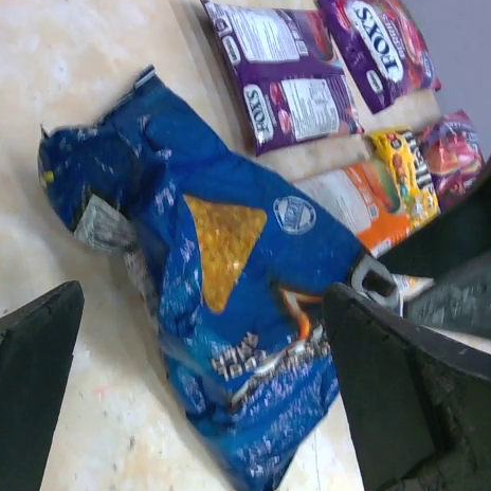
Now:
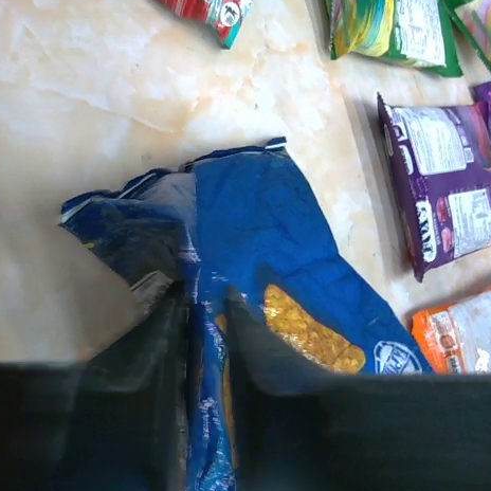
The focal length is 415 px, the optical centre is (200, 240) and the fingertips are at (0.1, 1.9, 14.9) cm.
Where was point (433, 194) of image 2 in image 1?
[264, 78]
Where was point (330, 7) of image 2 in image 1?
out of view
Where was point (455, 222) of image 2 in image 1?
[292, 106]
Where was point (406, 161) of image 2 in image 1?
[233, 49]
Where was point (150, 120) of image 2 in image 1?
out of view
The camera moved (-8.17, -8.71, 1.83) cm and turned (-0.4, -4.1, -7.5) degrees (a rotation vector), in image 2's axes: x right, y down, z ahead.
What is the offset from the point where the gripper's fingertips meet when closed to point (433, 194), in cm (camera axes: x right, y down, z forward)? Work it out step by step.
In image 1: (264, 78)
Lens distortion: small
Corrected for the turn = (264, 78) rotated by (0.4, 4.1, 7.5) degrees = (316, 84)
Shift in x = 316 - 433 = -117 px
Pixels from centre = 316 - 200 = 116 px
Depth = (focal length * move right - pixels from centre * move ahead) / shift = (415 * (-8.17) - 116 * 1.83) / (-117) = (-3390.55 - 212.28) / (-117) = -3602.83 / (-117) = 30.8 cm
Right of the camera: about 17.5 cm
Down from the camera: about -3.5 cm
Offset = (right, down, depth) - fingertips = (17.5, -3.5, 30.8) - (0.1, 1.9, 14.9) = (17.4, -5.4, 15.9) cm
Between the fingers? no
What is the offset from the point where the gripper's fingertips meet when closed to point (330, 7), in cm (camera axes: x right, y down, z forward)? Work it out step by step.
In image 1: out of view, so can't triangulate
Estimated depth: about 28.7 cm
Right of the camera: about 9.2 cm
Down from the camera: about -16.3 cm
Offset = (right, down, depth) - fingertips = (9.2, -16.3, 28.7) - (0.1, 1.9, 14.9) = (9.1, -18.2, 13.8) cm
Between the fingers? no
